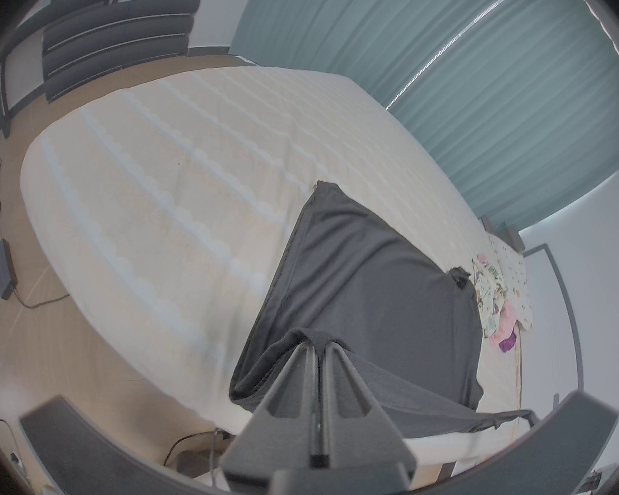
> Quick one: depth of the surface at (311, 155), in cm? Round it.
32 cm
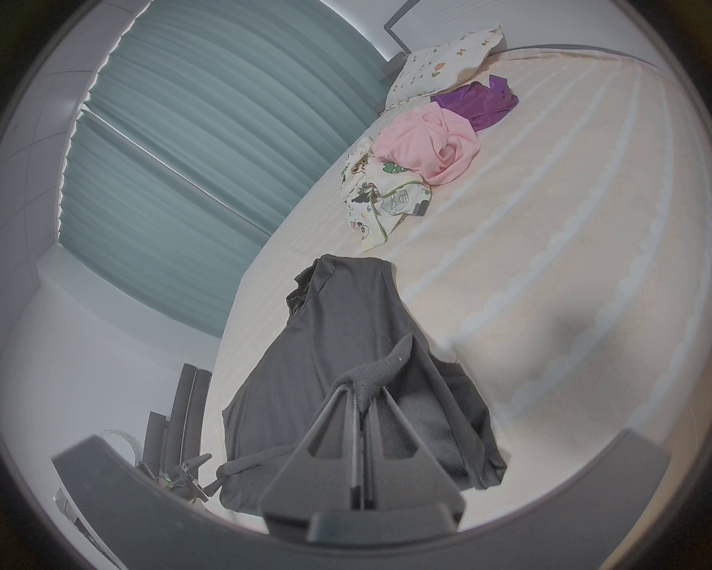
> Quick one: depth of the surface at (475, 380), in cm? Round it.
13 cm
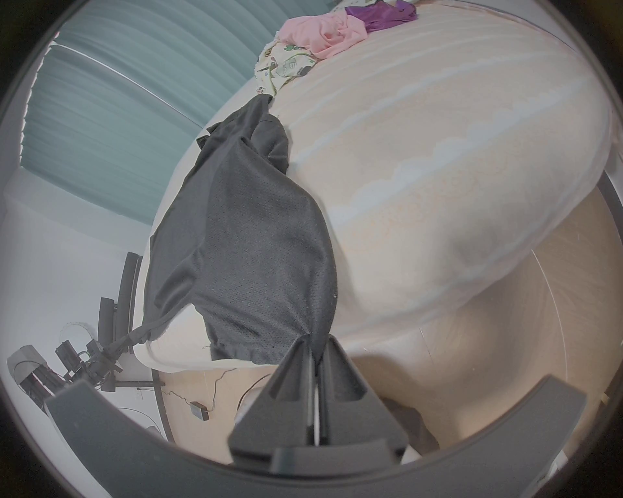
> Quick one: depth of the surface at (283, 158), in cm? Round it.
14 cm
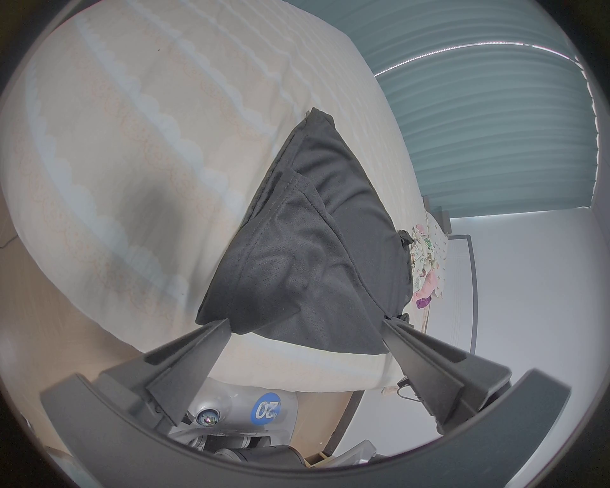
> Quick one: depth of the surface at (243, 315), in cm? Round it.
11 cm
